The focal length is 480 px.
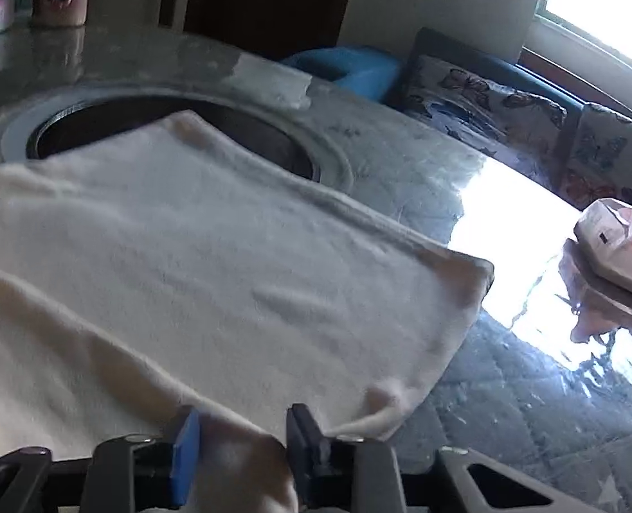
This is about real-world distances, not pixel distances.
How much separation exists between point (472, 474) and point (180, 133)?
0.35 metres

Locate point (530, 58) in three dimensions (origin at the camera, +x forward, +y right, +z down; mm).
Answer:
(1892, 998, -910)

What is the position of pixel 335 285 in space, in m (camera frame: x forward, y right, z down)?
(0.261, 0.011, 0.016)

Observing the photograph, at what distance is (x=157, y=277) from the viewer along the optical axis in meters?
0.23

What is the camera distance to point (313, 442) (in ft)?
0.34

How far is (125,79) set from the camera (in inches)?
18.49

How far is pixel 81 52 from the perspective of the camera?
1.746ft

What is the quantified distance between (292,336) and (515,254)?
245 millimetres

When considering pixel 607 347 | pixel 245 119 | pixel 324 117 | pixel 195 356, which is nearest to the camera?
pixel 195 356

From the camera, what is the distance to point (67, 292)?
200 millimetres

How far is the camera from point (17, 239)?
0.22 m

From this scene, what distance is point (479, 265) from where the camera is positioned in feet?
0.98

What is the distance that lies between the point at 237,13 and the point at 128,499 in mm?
2648

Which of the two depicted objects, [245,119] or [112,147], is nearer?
[112,147]

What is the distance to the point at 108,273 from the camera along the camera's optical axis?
0.22m

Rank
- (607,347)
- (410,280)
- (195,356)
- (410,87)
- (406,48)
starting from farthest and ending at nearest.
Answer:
(406,48) > (410,87) > (607,347) > (410,280) > (195,356)

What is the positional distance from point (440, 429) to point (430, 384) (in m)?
0.02

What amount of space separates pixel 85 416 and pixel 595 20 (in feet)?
9.41

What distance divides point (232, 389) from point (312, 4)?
2.35 meters

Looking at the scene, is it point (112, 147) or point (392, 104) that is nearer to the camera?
point (112, 147)

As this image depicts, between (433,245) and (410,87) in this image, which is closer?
(433,245)

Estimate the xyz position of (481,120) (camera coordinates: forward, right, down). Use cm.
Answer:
(165.4, 62.2, -50.8)

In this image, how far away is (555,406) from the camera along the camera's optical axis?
243 mm
